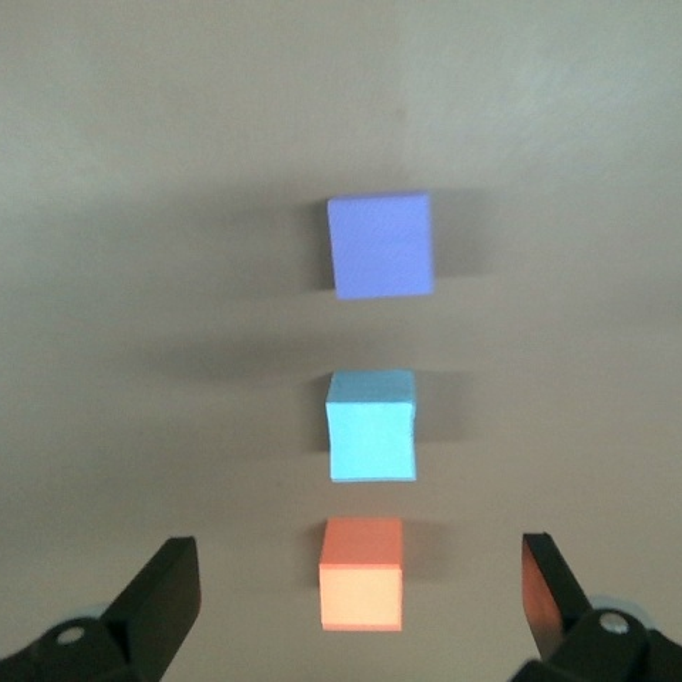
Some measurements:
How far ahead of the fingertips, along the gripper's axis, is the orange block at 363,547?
The orange block at 363,547: 10.2 in.
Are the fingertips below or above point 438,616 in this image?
In the image, the fingertips are above point 438,616.
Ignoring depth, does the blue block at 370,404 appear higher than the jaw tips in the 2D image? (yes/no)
Yes.
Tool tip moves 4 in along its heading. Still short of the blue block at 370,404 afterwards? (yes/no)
yes
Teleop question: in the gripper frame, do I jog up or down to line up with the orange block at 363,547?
Shift down.
